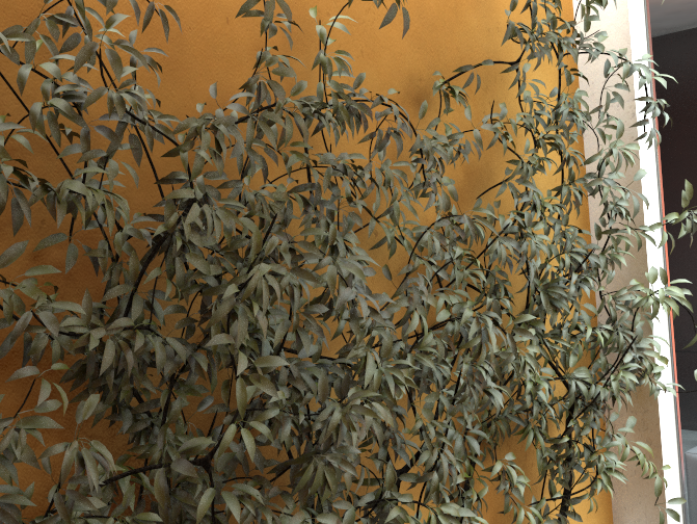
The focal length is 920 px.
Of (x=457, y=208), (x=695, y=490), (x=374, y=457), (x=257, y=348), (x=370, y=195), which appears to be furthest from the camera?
(x=695, y=490)

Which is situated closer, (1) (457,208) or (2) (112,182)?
(2) (112,182)

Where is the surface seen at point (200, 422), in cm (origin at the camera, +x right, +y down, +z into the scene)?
(-40, 43, 250)

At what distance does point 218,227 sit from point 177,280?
0.16 metres

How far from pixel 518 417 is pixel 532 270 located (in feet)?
1.86

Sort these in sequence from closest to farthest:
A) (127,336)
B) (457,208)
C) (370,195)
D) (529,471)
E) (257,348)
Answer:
(127,336), (257,348), (370,195), (457,208), (529,471)

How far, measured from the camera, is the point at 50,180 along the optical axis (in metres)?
2.25

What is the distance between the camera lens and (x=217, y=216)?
2181 mm

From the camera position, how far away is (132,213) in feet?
7.84

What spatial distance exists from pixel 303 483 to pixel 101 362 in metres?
0.54

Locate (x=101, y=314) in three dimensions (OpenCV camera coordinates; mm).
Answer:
(-564, 120, 2135)

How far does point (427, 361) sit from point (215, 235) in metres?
0.64

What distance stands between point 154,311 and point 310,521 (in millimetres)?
667

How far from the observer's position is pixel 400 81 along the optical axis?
3.03 meters

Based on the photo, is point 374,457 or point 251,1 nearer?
point 251,1

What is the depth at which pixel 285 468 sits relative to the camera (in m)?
2.40

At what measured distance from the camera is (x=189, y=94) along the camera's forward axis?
8.23 ft

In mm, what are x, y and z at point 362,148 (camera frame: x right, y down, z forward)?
(43, -360, 2908)

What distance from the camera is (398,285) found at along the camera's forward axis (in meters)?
2.99

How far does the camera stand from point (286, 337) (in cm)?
228

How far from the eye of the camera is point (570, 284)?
3079 millimetres

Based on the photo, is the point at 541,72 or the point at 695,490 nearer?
the point at 541,72

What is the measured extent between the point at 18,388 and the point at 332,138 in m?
1.17
